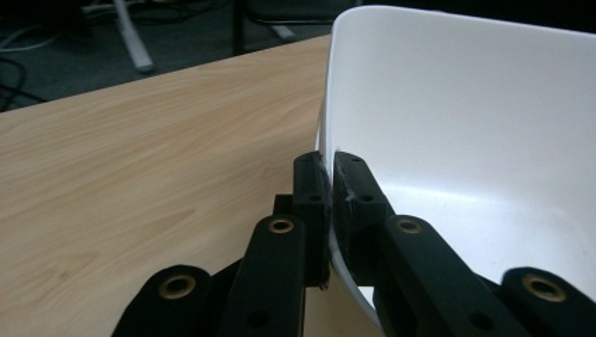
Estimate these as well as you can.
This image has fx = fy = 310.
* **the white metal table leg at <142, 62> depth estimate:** 135 centimetres
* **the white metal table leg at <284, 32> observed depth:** 164 centimetres
